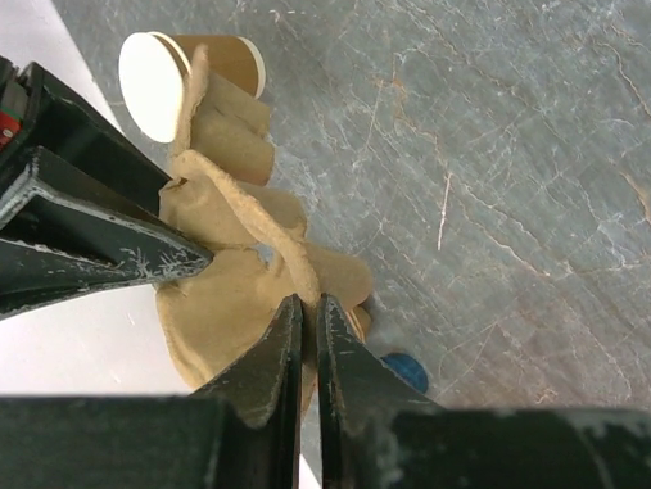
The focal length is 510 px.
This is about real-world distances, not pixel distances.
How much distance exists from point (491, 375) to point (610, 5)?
0.963 feet

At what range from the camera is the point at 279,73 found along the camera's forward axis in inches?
17.90

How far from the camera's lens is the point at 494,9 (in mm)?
318

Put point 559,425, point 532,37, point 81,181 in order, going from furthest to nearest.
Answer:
point 532,37, point 81,181, point 559,425

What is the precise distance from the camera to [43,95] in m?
0.19

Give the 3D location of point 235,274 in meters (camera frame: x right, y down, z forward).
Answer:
(-0.040, 0.013, 0.226)

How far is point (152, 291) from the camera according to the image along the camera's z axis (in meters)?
0.67

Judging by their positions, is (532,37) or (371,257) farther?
(371,257)

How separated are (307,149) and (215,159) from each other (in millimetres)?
259

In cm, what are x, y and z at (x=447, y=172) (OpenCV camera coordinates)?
(9.3, -5.5, 38.7)

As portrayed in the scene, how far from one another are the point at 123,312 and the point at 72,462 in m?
0.66

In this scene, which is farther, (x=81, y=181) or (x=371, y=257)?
(x=371, y=257)

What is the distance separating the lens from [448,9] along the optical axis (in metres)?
0.34

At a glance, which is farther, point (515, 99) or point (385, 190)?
point (385, 190)

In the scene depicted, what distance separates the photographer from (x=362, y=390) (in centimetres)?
8.2

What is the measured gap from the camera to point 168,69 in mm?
386

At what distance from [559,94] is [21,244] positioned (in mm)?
305

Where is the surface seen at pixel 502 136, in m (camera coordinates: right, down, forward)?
(0.123, -0.075, 0.349)

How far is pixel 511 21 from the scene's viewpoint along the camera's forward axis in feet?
1.03

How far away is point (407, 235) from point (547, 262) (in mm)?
116

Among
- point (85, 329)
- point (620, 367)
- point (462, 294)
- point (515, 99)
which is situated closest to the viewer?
point (515, 99)

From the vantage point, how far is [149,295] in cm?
67.0

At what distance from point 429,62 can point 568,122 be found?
0.342ft
